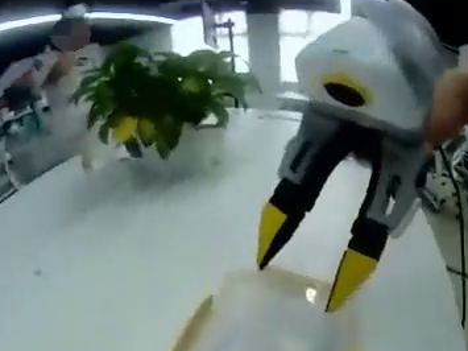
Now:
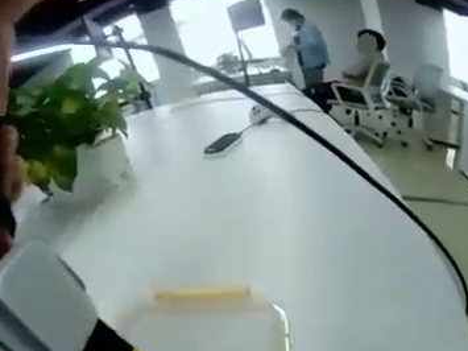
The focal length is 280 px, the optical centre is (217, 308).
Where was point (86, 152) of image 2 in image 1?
[190, 130]
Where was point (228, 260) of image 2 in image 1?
[300, 265]
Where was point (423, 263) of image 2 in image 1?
[448, 318]
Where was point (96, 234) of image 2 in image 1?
[181, 205]
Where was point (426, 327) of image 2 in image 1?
out of view
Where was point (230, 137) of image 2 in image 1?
hidden
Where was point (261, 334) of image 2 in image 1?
[317, 329]
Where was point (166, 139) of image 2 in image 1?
[254, 143]
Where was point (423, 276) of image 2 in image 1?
[445, 328]
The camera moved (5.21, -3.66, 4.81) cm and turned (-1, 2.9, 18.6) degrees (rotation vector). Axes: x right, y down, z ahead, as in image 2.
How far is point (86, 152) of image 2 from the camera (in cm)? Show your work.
Match in image 1: (190, 130)
Lens distortion: too large to triangulate
Depth: about 40.9 cm
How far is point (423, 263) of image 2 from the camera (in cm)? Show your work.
Match in image 1: (448, 318)
Lens distortion: too large to triangulate
Depth: about 23.4 cm
